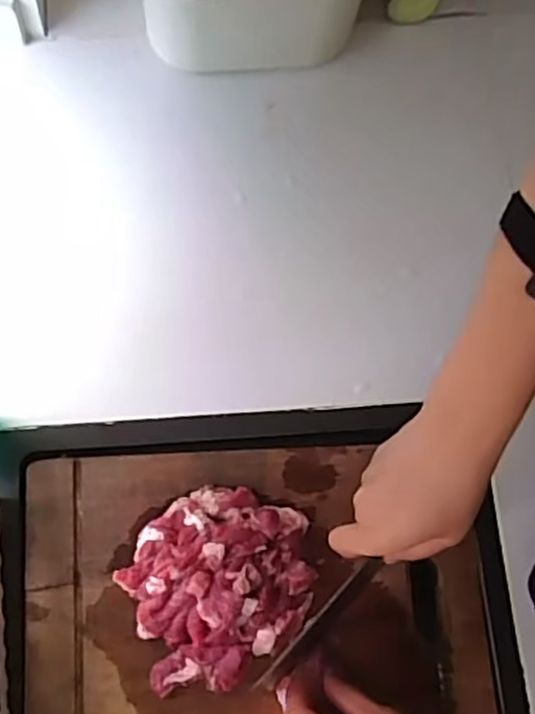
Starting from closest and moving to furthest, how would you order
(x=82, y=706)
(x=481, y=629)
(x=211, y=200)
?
1. (x=82, y=706)
2. (x=481, y=629)
3. (x=211, y=200)

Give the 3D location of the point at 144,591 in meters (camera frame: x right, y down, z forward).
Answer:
(-0.096, 0.182, 0.509)

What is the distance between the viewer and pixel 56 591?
52.2 centimetres

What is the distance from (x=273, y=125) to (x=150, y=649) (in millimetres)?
481

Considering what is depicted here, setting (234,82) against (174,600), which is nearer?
(174,600)

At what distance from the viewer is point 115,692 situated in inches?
19.59

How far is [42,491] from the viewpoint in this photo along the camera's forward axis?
544mm

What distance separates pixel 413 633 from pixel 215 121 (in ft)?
1.618

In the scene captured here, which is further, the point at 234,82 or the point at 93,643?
the point at 234,82

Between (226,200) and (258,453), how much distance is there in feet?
0.822

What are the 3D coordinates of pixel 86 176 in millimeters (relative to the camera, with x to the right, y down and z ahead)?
(-187, -177, 728)

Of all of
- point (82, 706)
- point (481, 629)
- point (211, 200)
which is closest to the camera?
point (82, 706)

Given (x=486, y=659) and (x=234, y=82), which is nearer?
(x=486, y=659)

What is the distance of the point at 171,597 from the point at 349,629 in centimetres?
14.4

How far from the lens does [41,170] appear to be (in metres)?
0.757

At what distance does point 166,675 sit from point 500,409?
30.6cm

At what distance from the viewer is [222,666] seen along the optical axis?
0.497 metres

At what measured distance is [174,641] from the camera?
506mm

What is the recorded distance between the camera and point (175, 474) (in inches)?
22.23

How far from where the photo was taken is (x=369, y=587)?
54.7 centimetres

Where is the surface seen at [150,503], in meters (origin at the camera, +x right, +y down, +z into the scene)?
(-0.097, 0.123, 0.555)

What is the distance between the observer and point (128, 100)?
71.6cm

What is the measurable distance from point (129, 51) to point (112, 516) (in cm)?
44.8
